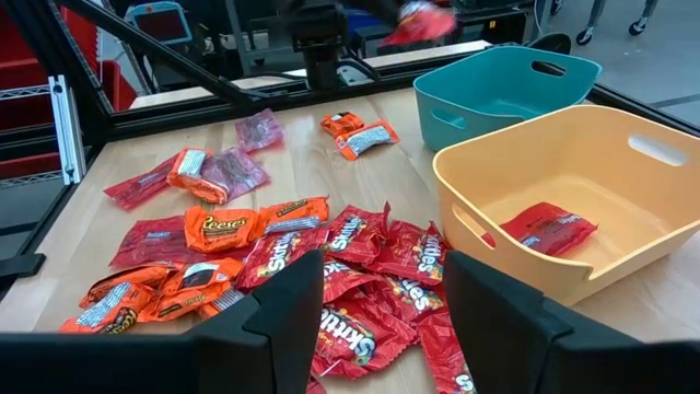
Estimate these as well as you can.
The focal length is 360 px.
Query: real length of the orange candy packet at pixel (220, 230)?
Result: 6.5 centimetres
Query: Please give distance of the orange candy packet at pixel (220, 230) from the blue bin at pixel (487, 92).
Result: 41.6 centimetres
